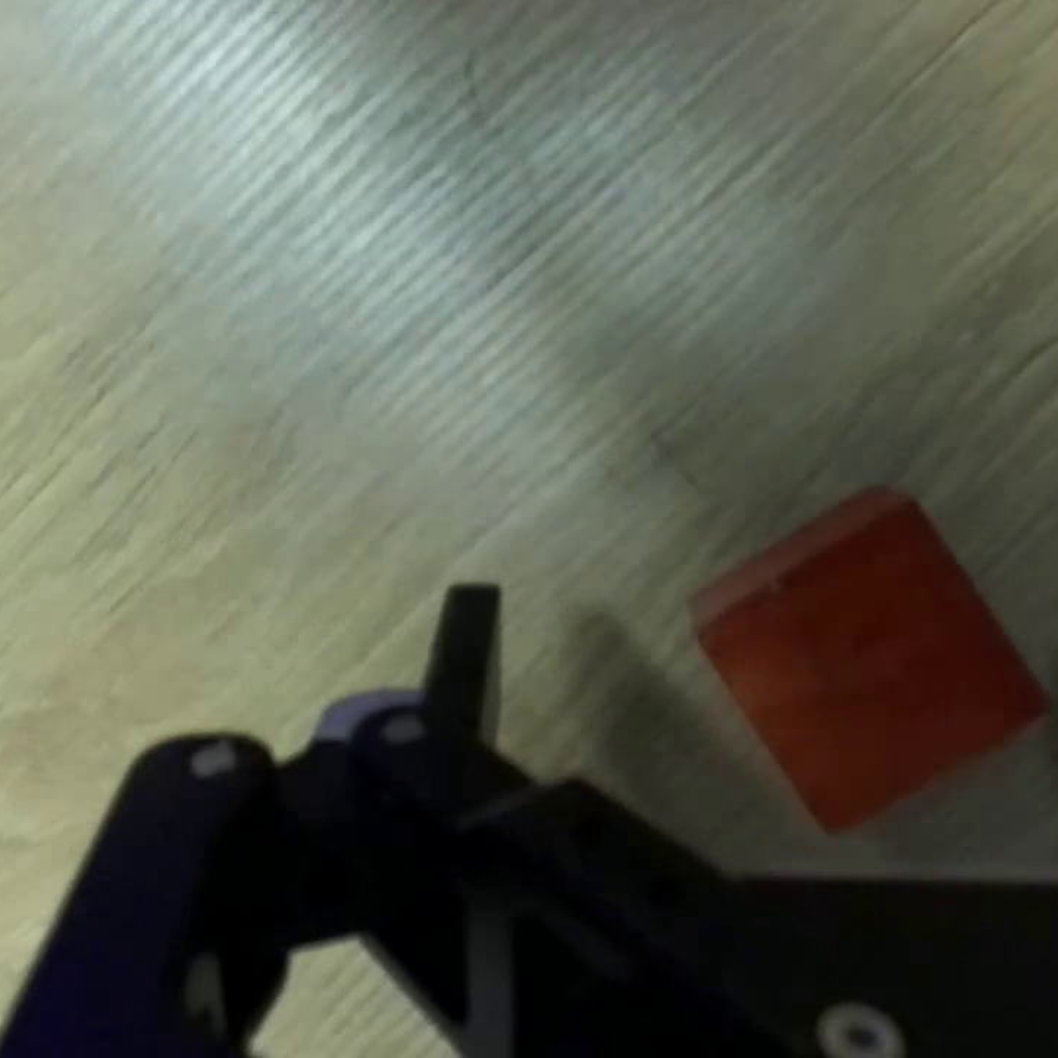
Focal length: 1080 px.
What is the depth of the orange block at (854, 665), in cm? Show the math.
True size ~ 3.9 cm
Edge pixels: (754, 731), (976, 587)
Size in pixels = sqrt((976 - 754)**2 + (731 - 587)**2) = 265 px
Distance = focal length * true size / size in pixels = 1080 * 3.9 / 265 = 15.9 cm
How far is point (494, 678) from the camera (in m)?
0.156
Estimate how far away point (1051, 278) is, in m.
0.191
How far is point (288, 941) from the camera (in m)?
0.117
